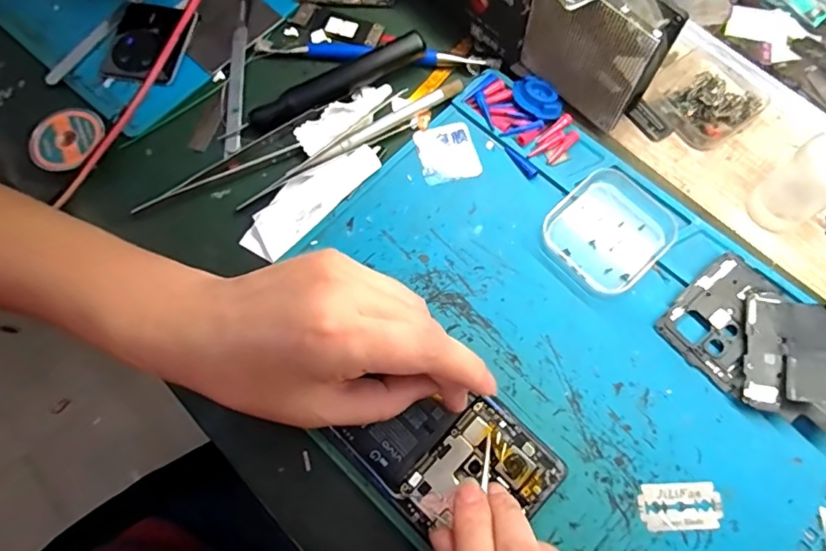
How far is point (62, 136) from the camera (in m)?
0.330
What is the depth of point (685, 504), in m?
0.269
